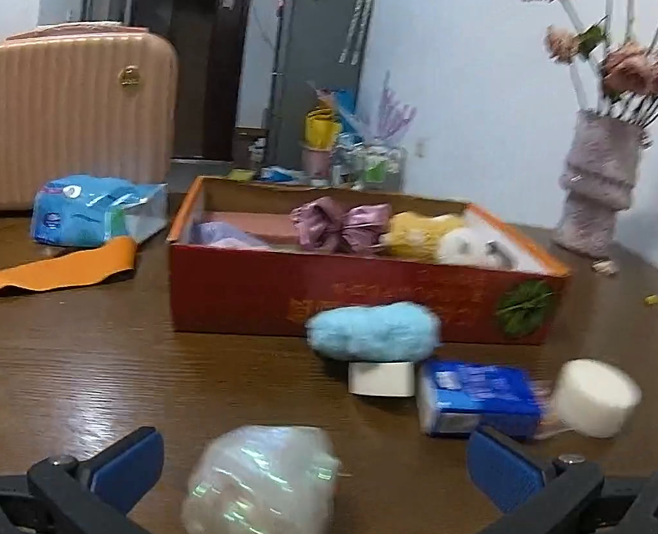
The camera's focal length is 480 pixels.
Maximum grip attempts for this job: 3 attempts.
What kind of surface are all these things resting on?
They are on a shiny brown wooden tabletop.
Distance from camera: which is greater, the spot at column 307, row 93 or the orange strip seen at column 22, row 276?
The spot at column 307, row 93
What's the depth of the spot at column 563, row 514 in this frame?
Approx. 67 mm
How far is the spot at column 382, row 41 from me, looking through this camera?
Approx. 2558 mm
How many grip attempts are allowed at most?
3 attempts
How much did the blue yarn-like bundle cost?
Can't tell from the photo
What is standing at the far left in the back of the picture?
A pink ribbed suitcase
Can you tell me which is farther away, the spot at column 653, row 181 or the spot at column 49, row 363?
The spot at column 653, row 181
